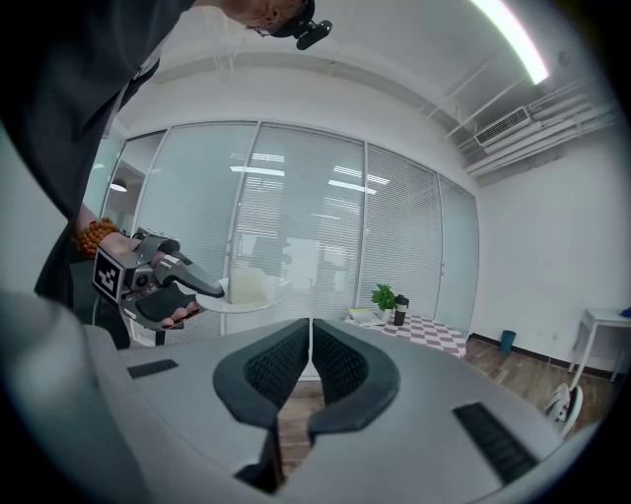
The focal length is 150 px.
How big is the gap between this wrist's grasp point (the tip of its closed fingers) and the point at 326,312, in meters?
1.203

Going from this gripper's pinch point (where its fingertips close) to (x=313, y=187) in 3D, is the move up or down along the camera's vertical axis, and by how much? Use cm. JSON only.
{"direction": "up", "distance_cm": 58.8}

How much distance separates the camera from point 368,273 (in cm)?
126.5

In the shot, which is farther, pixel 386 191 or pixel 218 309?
pixel 386 191

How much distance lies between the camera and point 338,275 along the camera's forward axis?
123.4 cm

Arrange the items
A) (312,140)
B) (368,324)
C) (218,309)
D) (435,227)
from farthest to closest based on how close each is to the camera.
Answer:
(435,227), (312,140), (368,324), (218,309)

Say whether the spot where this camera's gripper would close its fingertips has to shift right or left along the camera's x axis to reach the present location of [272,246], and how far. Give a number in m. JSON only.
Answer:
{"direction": "left", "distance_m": 0.326}

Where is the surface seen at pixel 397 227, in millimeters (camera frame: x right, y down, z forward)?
(823, -208, 1357)

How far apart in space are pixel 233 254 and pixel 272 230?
36.8 centimetres

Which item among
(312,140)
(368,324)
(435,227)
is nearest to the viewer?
(368,324)

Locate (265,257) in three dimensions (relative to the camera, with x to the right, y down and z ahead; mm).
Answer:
(-386, 68, 1139)

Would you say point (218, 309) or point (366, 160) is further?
point (366, 160)

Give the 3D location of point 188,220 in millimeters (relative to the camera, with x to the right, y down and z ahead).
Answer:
(-1065, -245, 1029)

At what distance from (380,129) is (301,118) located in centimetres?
92.0

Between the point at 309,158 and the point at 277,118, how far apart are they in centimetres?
60.1

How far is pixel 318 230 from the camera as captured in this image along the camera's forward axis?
4.021 ft

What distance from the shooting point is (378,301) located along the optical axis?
3.238ft

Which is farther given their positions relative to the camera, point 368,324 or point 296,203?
point 296,203

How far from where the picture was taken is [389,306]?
0.967 metres

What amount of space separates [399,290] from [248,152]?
6.328 ft

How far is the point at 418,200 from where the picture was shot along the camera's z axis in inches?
56.74

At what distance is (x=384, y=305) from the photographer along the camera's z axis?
97.6 cm

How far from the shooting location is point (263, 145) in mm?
1186

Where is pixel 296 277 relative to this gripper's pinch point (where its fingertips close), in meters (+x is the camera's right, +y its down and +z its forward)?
(-0.141, 0.174, 1.066)

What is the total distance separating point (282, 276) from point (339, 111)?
1.869 m

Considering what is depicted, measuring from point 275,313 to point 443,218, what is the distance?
214.6 cm

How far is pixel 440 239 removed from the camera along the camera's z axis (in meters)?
1.461
